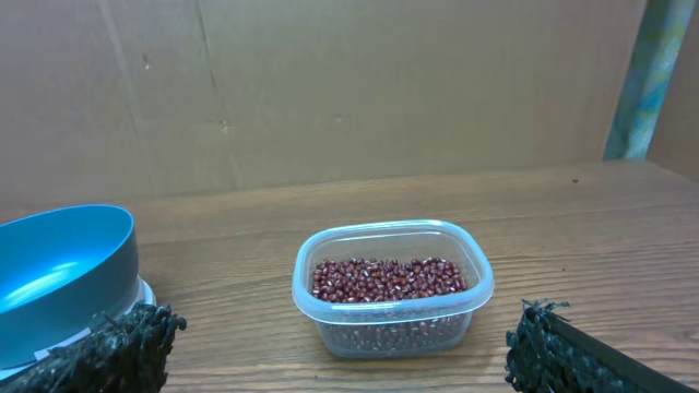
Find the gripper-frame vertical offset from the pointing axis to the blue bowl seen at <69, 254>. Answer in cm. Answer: 14 cm down
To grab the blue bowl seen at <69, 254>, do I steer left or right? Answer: Left
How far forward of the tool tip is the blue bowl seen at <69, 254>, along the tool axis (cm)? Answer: 24 cm
